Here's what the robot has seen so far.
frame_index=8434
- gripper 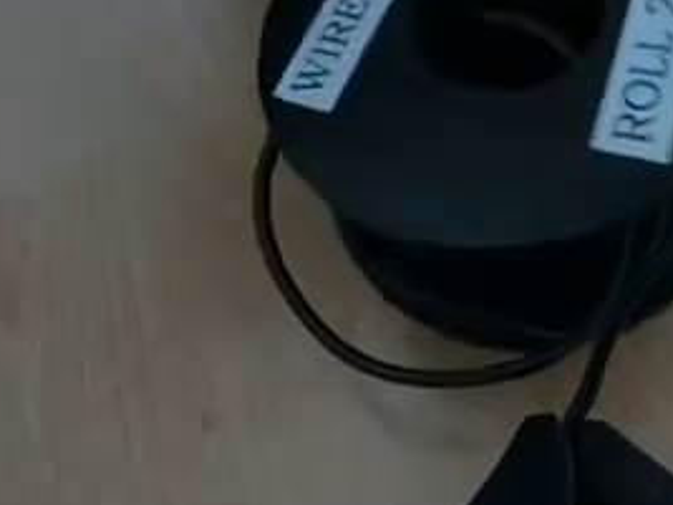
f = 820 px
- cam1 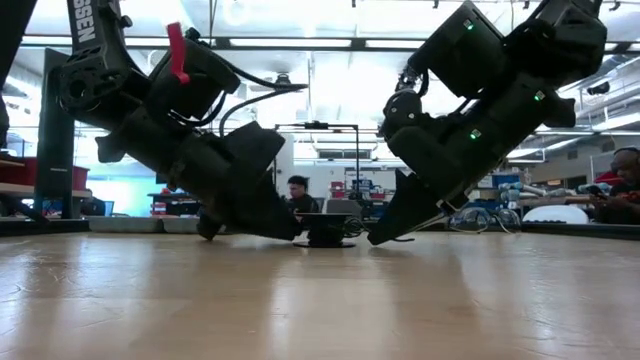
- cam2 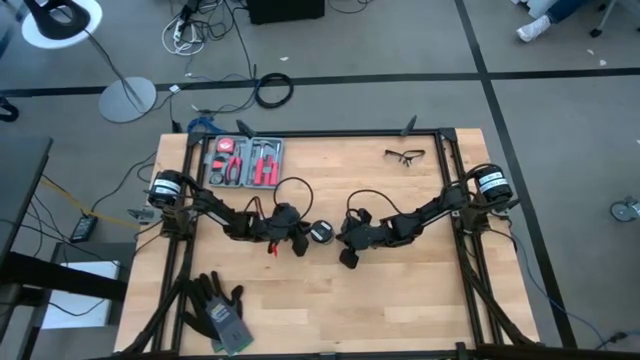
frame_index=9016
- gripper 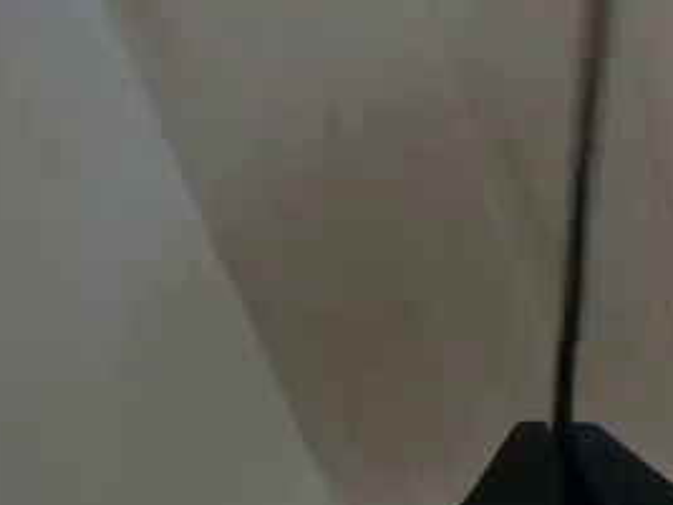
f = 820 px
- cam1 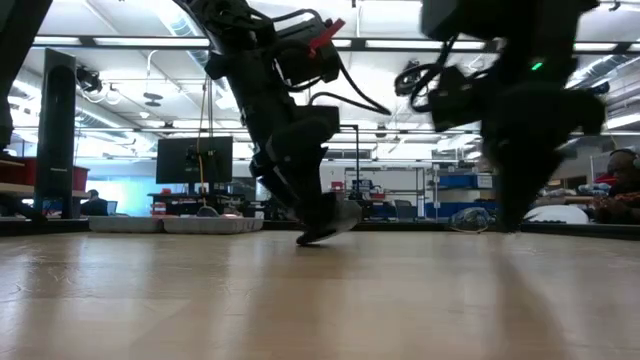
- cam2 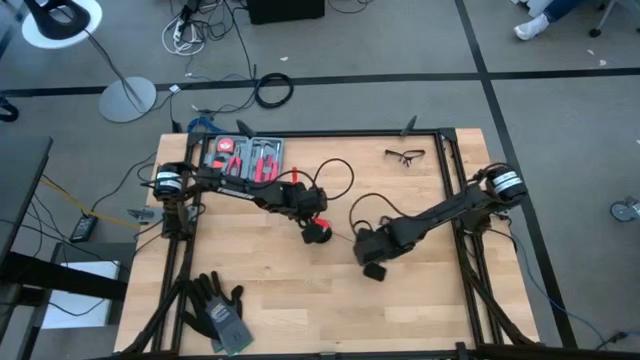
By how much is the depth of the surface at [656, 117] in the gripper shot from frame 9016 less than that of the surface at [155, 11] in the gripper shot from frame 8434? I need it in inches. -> 2.6 inches.
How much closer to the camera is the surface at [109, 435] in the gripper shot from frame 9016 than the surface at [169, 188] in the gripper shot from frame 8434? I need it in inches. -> 0.8 inches.
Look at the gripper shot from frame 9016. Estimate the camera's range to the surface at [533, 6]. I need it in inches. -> 4.6 inches.
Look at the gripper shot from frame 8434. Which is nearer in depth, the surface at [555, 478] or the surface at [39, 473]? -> The surface at [555, 478].
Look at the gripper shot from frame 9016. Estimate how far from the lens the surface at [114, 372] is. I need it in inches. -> 5.2 inches.
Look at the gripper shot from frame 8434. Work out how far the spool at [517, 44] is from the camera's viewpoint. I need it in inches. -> 4.7 inches.
